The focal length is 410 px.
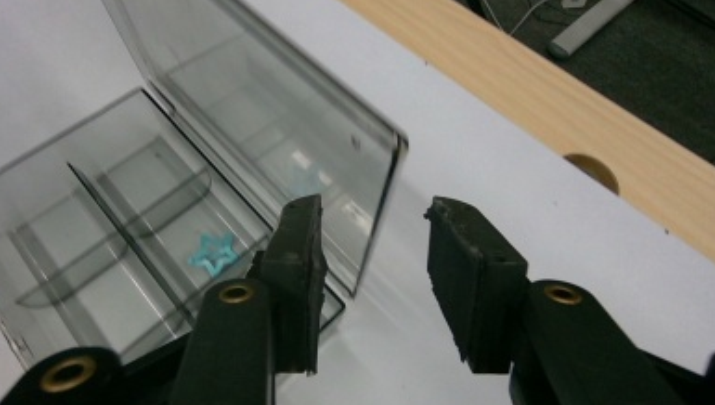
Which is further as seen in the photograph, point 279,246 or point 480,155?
point 480,155

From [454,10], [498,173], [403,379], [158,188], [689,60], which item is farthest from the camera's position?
[689,60]

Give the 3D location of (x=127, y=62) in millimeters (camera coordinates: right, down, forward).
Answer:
(-179, -109, 305)

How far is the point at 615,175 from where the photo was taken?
0.31 meters

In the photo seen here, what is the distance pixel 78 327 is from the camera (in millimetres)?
219

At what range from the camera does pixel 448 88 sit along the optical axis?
31.2cm

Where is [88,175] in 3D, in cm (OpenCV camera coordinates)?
(-17.6, -1.8, 25.5)

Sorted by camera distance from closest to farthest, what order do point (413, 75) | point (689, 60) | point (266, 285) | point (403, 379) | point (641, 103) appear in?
point (266, 285)
point (403, 379)
point (413, 75)
point (641, 103)
point (689, 60)

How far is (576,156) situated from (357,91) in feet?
0.58

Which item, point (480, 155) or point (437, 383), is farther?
point (480, 155)

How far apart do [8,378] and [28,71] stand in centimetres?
22.3

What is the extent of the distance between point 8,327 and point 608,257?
0.33 m

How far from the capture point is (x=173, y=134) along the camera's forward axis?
0.913 feet

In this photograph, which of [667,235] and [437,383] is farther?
[667,235]

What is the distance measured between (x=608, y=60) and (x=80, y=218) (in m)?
1.44

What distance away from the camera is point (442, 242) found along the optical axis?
0.302 ft

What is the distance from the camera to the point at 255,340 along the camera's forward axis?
59mm

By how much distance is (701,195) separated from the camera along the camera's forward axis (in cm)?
31.0

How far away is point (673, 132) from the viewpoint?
114.5 cm

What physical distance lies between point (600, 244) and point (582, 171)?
5.3cm

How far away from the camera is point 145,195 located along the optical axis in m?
0.26

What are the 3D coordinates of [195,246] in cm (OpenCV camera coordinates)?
(-9.9, 2.7, 24.3)

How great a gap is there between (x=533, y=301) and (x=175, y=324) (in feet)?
0.69
